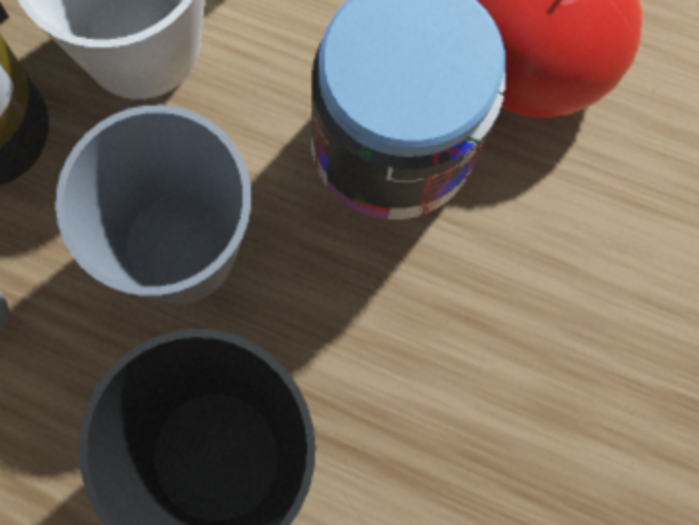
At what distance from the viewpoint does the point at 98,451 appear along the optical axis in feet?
1.317

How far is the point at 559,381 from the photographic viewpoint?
0.489m

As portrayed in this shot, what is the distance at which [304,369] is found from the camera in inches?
19.14

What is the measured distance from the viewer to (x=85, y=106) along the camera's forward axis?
509 mm

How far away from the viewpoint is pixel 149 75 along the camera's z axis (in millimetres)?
473

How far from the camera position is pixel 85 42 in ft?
1.377

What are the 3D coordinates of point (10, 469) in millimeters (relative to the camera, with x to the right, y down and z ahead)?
(-148, 91, 472)

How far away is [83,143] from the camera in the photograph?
41.8 centimetres

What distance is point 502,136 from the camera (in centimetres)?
51.2

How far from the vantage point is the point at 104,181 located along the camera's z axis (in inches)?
17.64
